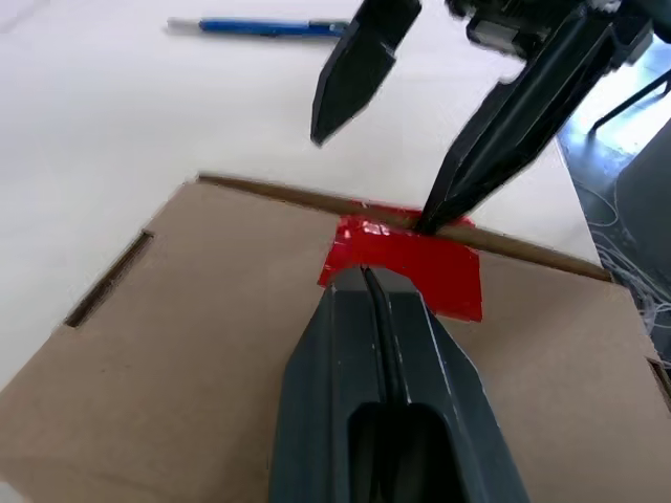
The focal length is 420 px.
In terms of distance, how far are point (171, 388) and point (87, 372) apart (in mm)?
18

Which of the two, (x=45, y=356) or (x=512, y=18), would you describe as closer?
(x=45, y=356)

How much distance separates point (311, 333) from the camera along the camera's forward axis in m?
0.071

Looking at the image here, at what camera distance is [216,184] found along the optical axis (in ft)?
0.437

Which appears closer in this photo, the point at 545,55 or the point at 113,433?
the point at 113,433

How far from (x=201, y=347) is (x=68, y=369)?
27mm

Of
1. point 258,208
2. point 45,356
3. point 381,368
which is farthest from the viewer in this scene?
point 258,208

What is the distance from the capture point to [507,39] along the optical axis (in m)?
0.145

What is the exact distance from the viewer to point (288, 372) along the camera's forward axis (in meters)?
0.064

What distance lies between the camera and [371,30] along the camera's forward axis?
0.557ft

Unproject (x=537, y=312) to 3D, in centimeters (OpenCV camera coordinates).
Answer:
(5.4, 1.6, 10.9)

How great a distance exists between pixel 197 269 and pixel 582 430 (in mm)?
98

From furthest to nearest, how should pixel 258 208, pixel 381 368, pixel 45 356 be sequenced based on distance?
1. pixel 258 208
2. pixel 45 356
3. pixel 381 368

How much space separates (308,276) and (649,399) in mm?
87

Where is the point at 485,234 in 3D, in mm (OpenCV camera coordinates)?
(48, -6, 131)

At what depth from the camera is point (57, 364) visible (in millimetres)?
85

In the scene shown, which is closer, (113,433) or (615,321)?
(113,433)

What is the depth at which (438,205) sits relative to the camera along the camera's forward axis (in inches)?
4.76

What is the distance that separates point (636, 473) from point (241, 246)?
10.4 cm

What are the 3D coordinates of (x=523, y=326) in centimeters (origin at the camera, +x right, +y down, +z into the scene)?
(4.8, 1.9, 10.5)

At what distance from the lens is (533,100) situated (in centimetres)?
11.2

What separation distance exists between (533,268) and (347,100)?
10.4 centimetres

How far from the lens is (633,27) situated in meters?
0.112
